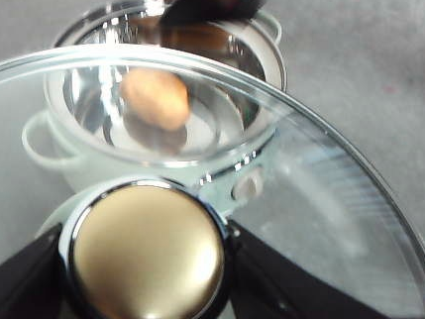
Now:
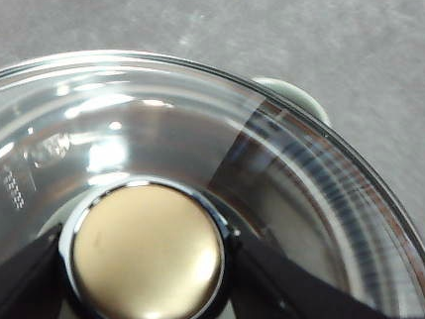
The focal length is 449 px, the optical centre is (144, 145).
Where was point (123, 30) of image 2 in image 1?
hidden
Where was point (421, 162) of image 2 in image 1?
[372, 97]
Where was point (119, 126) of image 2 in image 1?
[162, 1]
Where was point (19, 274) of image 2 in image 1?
on the gripper
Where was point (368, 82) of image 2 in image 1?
[349, 48]
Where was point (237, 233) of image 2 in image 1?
on the gripper
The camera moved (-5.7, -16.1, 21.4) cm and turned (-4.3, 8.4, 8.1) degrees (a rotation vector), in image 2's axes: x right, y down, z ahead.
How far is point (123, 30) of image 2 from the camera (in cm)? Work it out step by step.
In image 1: hidden, so can't triangulate
Estimated depth: about 50.1 cm
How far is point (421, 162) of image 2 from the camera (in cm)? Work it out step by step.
In image 1: (372, 97)
Lens distortion: small
With the camera's turn undone = (372, 97) rotated by (4.3, -8.4, -8.1) degrees = (286, 41)
Disparity in x = 286 - 421 = -135 px
Pixels from centre = 286 - 144 = 142 px
Depth = (focal length * move right - pixels from centre * move ahead) / disparity = (449 * (-5.7) - 142 * 21.4) / (-135) = (-2559.3 - 3038.8) / (-135) = -5598.1 / (-135) = 41.5 cm
